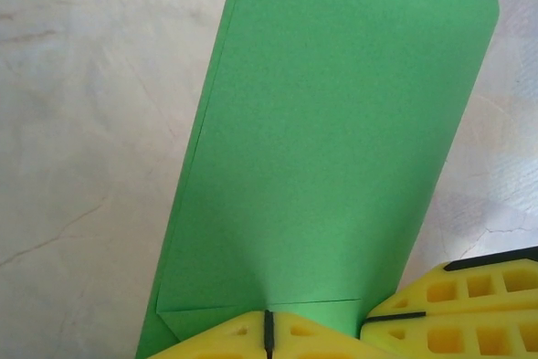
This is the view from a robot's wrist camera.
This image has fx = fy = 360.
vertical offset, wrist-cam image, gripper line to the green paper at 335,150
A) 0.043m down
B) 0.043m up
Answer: B)
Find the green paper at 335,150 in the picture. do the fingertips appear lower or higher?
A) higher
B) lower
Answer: B)
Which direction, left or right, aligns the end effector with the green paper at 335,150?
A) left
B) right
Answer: B)
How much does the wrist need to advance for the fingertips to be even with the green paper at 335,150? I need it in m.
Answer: 0.020m.
